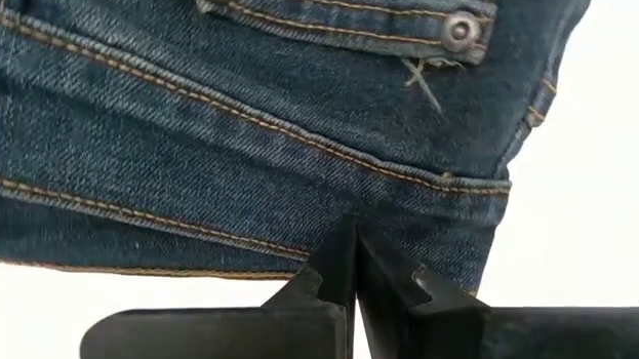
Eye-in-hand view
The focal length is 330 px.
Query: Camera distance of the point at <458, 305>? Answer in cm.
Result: 5.7
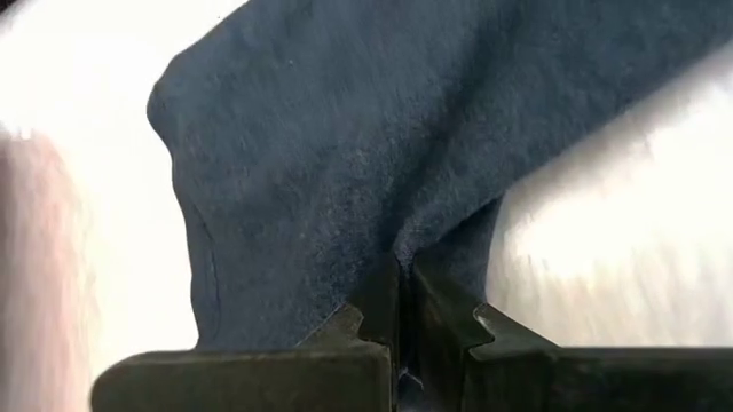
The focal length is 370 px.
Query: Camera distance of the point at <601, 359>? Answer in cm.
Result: 3.5
